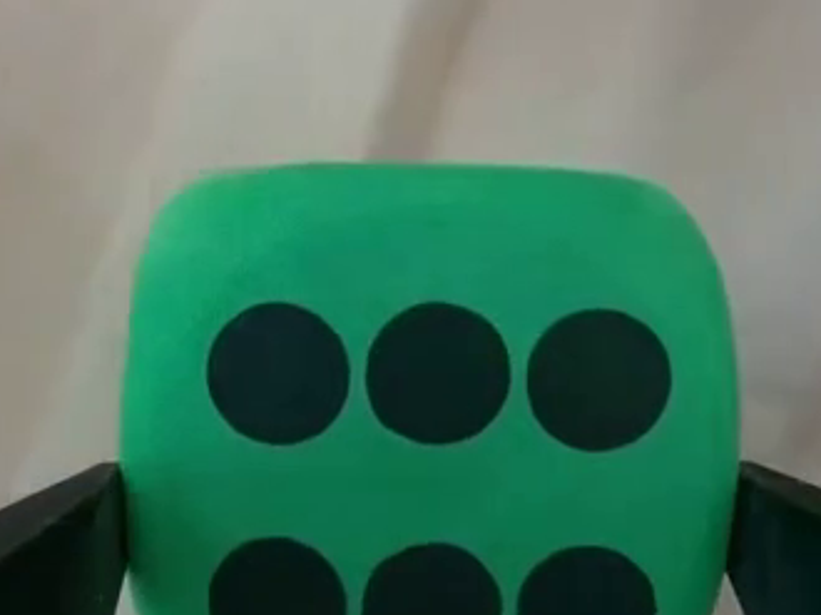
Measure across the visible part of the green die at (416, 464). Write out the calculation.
Real span ≈ 7.5 cm
Endpoints: (123, 464), (735, 464)
Span in pixels = 735 - 123 = 612 px
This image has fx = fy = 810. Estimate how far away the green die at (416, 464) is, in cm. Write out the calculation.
Distance = focal length × real span / span in pixels = 810 × 7.5 / 612 = 9.9 cm
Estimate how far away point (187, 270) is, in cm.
9.7
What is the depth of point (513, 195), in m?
0.10
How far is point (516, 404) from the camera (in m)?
0.10
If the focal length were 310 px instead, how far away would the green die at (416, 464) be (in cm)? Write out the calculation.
Distance = focal length × real span / span in pixels = 310 × 7.5 / 612 = 3.8 cm
